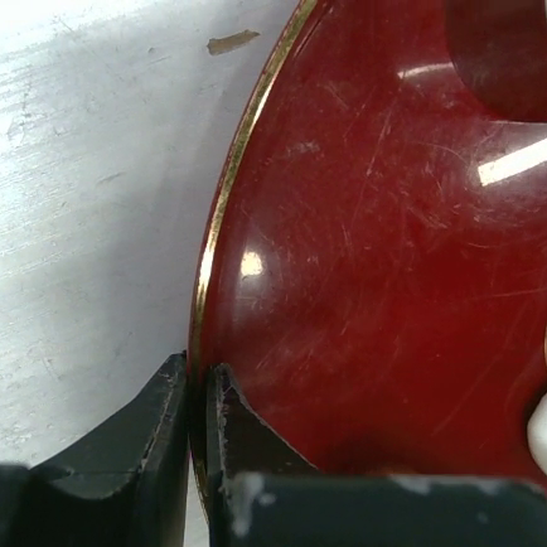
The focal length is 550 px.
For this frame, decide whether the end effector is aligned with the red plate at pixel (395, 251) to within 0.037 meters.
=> Nope.
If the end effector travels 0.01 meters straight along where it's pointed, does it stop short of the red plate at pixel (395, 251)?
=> Yep.
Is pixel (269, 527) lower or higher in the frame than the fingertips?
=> Lower.
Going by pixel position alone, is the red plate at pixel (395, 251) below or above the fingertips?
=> Above.
